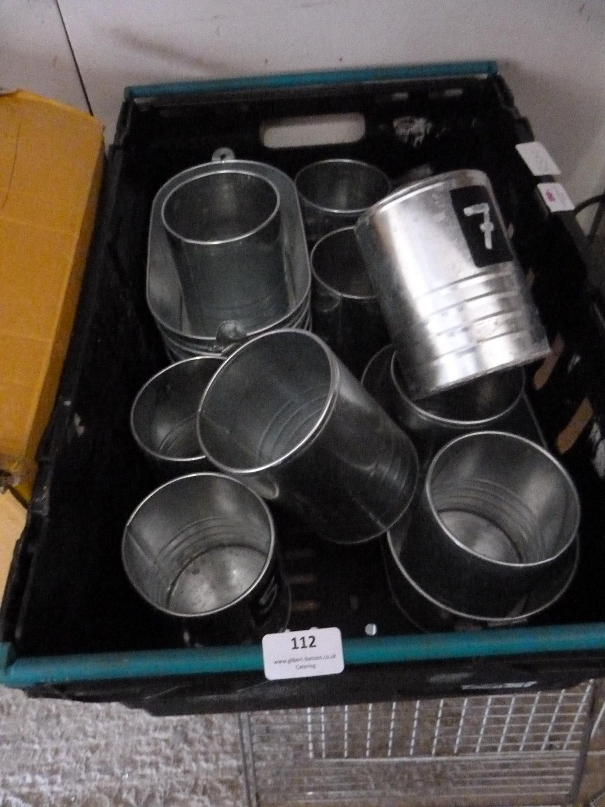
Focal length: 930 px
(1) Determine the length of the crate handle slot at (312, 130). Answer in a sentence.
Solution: Lengthwise, the crate handle slot at (312, 130) comes in at around 11.1 cm.
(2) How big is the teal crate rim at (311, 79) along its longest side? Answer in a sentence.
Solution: The overall length of the teal crate rim at (311, 79) works out to 36.3 cm.
